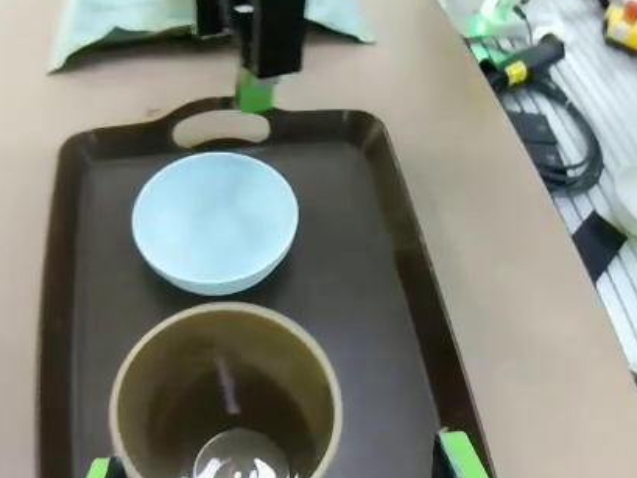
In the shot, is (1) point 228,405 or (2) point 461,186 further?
(2) point 461,186

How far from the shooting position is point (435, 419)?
14.57 inches

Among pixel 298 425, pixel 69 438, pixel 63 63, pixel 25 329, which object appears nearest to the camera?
pixel 298 425

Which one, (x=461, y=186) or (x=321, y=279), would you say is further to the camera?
(x=461, y=186)

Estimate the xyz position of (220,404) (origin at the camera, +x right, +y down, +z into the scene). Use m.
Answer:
(-0.056, 0.093, 0.306)

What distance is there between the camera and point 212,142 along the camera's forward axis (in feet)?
1.62

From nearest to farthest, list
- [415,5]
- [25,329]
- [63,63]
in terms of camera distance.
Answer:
[25,329], [63,63], [415,5]

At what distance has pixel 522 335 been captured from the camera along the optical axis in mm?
417

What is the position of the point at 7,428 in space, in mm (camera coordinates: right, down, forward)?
(-217, 129, 335)

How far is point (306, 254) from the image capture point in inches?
17.24

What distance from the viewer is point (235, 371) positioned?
27.3 centimetres

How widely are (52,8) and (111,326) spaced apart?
458 mm

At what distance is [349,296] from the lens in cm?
41.9

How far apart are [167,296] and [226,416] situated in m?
0.11

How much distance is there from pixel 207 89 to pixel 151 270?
0.21 meters

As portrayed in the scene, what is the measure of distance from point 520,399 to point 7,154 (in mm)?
493

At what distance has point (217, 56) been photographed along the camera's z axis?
57.1 cm

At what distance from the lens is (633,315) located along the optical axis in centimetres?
60.6

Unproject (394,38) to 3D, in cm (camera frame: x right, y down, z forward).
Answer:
(8.7, -23.3, 62.0)

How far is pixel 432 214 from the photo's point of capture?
0.48 metres

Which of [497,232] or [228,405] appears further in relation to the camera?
[497,232]

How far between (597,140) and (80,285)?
71.6cm

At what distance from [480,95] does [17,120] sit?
1.571 ft
